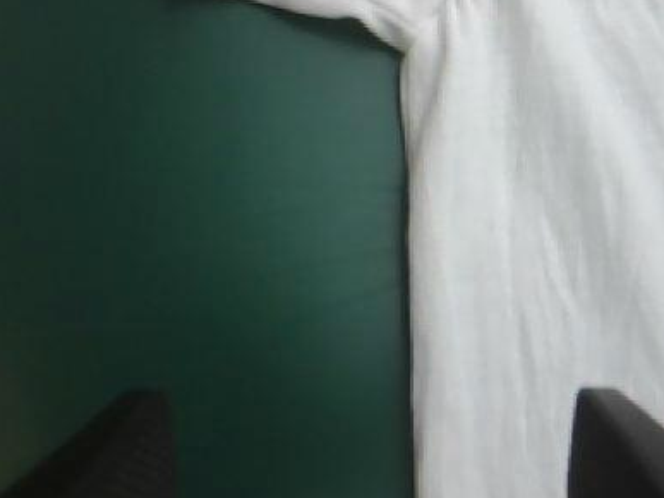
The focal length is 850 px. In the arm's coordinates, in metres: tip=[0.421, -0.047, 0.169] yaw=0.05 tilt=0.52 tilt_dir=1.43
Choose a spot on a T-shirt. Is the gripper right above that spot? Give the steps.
T-shirt: pixel (654, 198)
Spot straight below the gripper: (344, 411)
Error right in the image: about 0.072 m
Error up in the image: about 0.046 m
Image right, in the arm's axes = (cos(yaw), sin(yaw)) = (cos(0.05), sin(0.05)) = (0.999, 0.050)
Image up, in the arm's axes = (-sin(yaw), cos(yaw)) = (-0.050, 0.999)
Move = error right * image right + error up * image up = 0.072 * (0.999, 0.050) + 0.046 * (-0.050, 0.999) = (0.070, 0.050) m
Goal = tip + move = (0.421, -0.047) + (0.070, 0.050) = (0.491, 0.003) m
Distance to move = sqrt(0.070^2 + 0.050^2) = 0.086 m
Lined up (within 0.02 m)? 0.086 >= 0.02, so no
